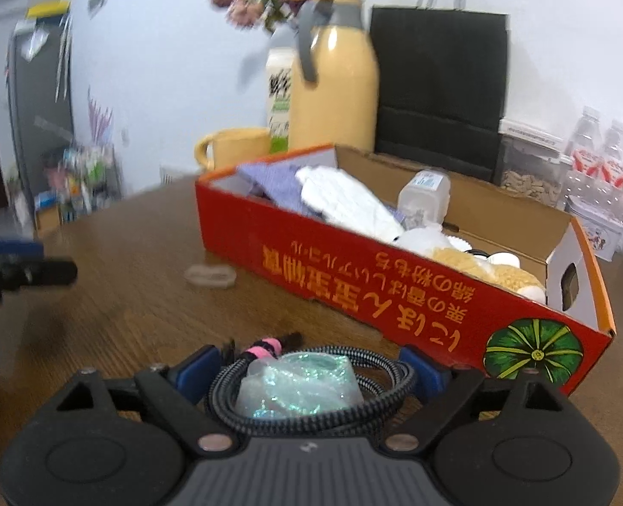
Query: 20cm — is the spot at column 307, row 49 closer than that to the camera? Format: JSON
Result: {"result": false}
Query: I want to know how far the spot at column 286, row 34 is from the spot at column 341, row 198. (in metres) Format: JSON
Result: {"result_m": 0.65}
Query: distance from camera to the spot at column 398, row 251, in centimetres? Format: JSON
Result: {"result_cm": 17}
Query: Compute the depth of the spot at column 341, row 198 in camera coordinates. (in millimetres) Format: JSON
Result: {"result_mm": 276}
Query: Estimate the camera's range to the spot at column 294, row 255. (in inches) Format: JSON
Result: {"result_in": 9}
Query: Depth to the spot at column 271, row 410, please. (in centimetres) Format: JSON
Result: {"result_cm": 9}
